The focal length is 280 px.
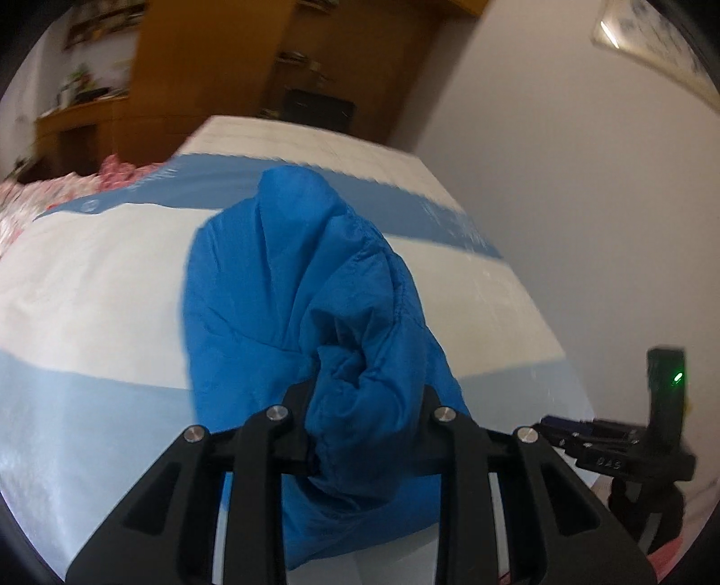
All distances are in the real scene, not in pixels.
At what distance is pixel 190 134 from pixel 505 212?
2089mm

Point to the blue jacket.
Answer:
[315, 293]

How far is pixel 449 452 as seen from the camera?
69 mm

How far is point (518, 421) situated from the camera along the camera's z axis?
0.386 metres

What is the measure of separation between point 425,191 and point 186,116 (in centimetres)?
173.1

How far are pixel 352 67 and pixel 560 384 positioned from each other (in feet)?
8.051

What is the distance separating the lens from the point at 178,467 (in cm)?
5.5

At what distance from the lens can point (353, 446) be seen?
0.244ft

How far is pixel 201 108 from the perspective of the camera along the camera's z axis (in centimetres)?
130.7

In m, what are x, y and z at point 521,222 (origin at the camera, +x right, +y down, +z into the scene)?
(0.755, -0.363, 1.113)

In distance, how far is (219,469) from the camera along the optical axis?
0.066m

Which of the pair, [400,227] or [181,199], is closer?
[181,199]

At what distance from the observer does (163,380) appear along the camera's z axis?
0.241m

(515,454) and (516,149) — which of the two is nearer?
(515,454)

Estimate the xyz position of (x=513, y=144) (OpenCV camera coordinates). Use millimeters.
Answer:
(798, -818, 1123)

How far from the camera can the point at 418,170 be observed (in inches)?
44.22

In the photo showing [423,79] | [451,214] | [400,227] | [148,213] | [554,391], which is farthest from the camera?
[423,79]

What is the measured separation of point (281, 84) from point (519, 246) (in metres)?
2.022
